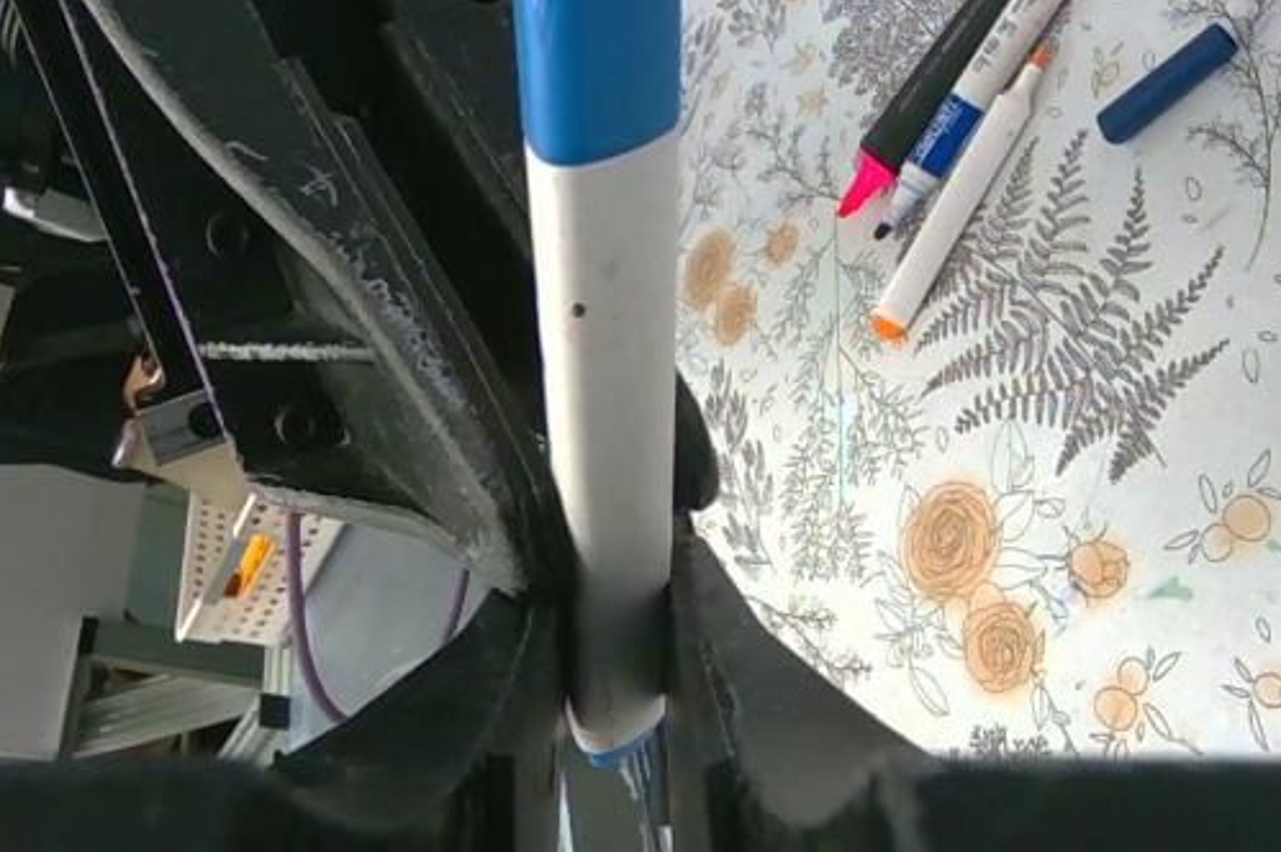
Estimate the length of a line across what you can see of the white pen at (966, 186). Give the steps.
Actual size ~ 11.0 cm
Opposite edges: (881, 335), (1044, 53)
Size in the image = sqrt((1044 - 881)**2 + (335 - 53)**2) = 326 px
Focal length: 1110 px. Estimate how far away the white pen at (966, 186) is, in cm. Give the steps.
Depth = focal length * actual size / size in the image = 1110 * 11.0 / 326 = 37.5 cm
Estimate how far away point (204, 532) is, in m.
1.021
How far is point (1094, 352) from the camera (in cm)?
33.3
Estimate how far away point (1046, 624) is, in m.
0.323
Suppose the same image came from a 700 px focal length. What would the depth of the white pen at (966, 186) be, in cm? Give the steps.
Depth = focal length * actual size / size in the image = 700 * 11.0 / 326 = 23.6 cm
